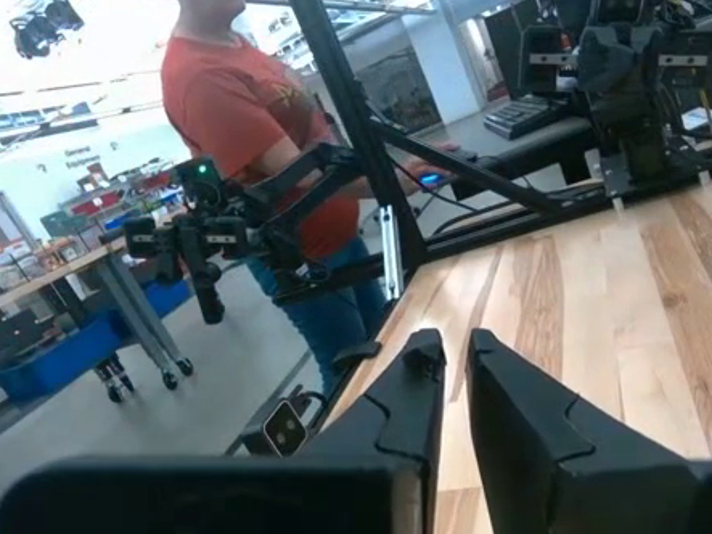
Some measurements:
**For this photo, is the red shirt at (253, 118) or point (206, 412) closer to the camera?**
the red shirt at (253, 118)

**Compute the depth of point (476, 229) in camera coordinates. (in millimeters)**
Somewhere near 824 millimeters.

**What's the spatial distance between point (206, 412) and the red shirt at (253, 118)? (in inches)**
Straight line: 94.8 inches.

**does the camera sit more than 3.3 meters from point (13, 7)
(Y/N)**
Y

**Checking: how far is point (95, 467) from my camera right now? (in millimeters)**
I'd say 37 millimeters.

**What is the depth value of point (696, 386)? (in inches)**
It's about 13.2 inches away.

